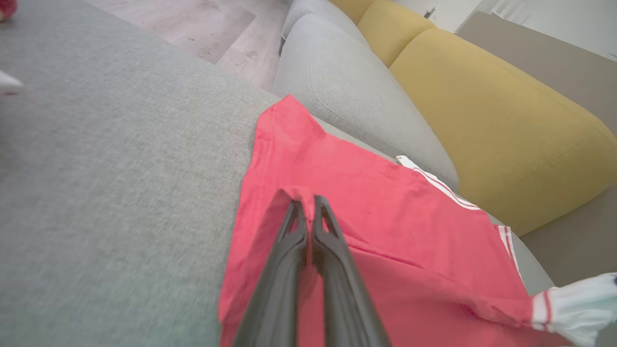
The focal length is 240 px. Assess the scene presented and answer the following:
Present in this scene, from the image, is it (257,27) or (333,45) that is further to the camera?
(257,27)

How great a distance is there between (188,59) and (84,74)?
119 mm

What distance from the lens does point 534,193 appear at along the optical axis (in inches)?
24.76

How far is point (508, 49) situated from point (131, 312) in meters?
1.64

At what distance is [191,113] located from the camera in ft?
0.66

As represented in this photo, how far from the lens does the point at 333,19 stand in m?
1.41

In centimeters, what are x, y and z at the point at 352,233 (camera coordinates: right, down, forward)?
(3.7, 4.2, 20.0)

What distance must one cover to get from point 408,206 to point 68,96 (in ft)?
1.06

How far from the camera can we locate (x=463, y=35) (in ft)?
4.70

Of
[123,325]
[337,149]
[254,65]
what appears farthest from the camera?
[254,65]

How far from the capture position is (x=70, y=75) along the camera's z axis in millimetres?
162

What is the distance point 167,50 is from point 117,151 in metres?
0.18

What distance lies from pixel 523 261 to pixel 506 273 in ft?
0.61

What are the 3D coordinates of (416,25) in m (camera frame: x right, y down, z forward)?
(0.653, -0.965, 1.397)

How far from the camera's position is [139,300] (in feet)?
0.34

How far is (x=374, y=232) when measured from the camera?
0.719 feet

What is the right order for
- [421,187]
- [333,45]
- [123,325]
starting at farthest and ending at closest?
[333,45], [421,187], [123,325]

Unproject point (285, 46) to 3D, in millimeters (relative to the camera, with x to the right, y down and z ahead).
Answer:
(-117, -690, 1174)

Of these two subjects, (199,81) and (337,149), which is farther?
(337,149)

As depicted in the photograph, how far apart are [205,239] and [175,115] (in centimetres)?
11.2

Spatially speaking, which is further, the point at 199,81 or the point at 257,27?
the point at 257,27

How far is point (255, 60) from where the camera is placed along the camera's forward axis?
128.3 centimetres

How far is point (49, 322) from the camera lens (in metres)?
0.09
